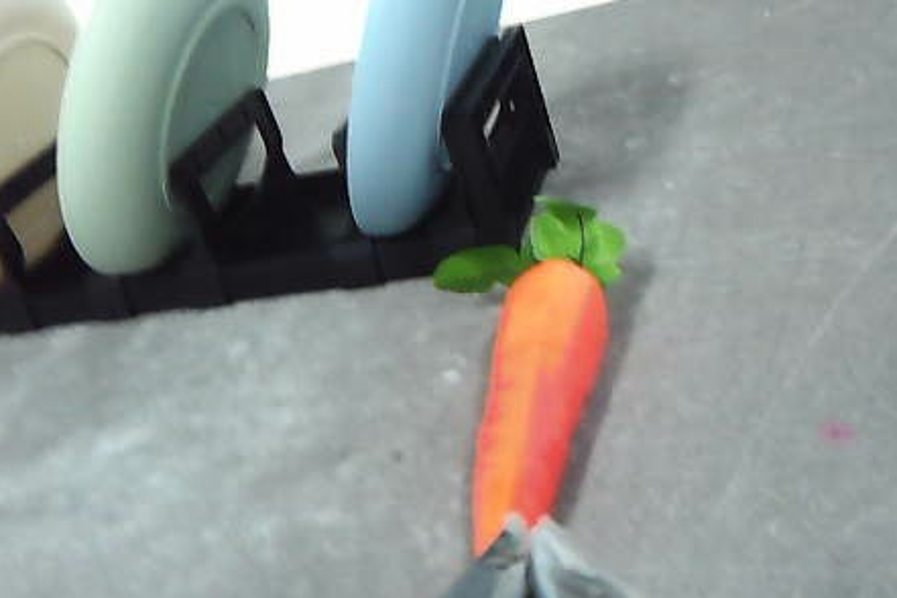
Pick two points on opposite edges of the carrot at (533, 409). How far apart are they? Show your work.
Actual size ≈ 3.3 cm
Opposite edges: (486, 399), (579, 420)
Apparent size = √((579 - 486)² + (420 - 399)²) = 95 px
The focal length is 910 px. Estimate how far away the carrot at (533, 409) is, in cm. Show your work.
Depth = focal length × actual size / apparent size = 910 × 3.3 / 95 = 31.6 cm
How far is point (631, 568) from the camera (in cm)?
27.5
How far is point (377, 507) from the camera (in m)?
0.33
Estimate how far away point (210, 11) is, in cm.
43.0
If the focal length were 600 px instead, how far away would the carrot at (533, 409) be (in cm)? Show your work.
Depth = focal length × actual size / apparent size = 600 × 3.3 / 95 = 20.8 cm
